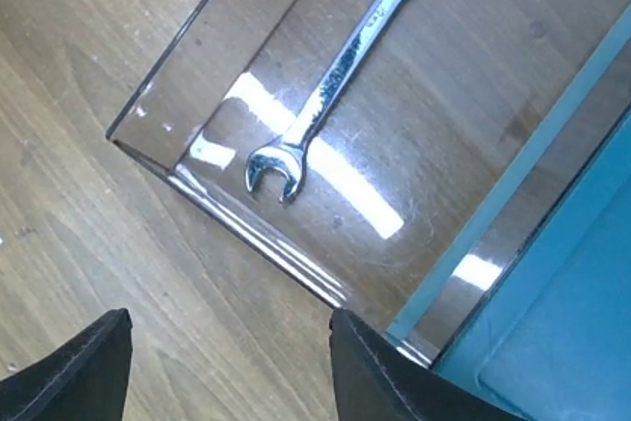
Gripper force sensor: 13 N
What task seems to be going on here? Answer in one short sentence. The gripper seems to be picking up a wrench from a clear container or putting it there.
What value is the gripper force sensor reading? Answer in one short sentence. The gripper force sensor reads 13 N.
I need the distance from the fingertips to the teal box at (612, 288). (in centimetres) 8.8
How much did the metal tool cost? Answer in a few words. Can't tell from the photo.
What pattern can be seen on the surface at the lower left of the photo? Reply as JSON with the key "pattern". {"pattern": "wood grain"}
